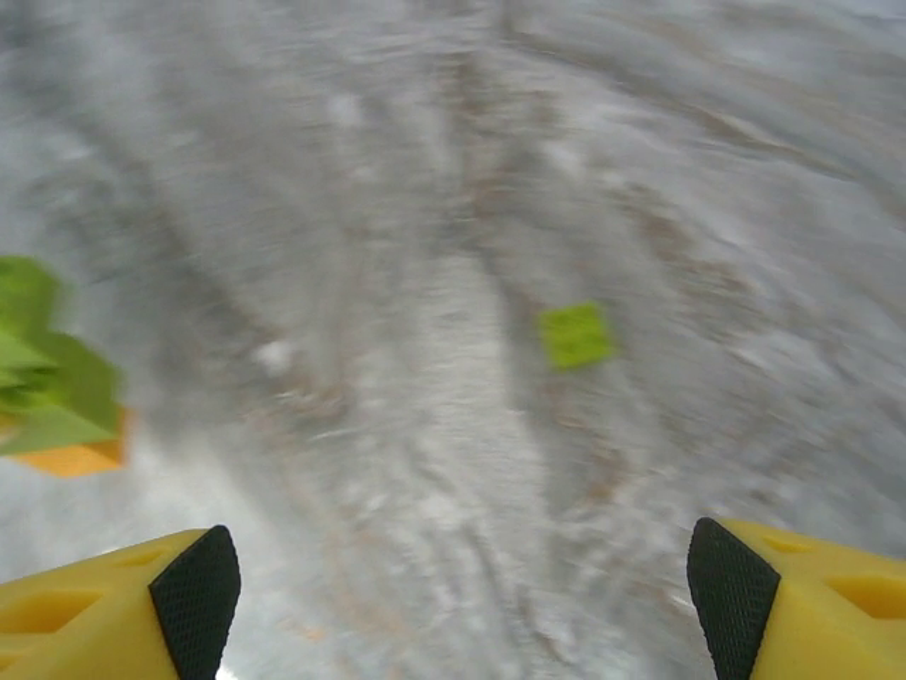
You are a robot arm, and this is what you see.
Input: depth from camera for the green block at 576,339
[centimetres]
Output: roughly 29.9 centimetres
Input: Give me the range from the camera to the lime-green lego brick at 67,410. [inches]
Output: roughly 8.4 inches
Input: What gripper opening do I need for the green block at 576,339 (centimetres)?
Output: roughly 3.5 centimetres
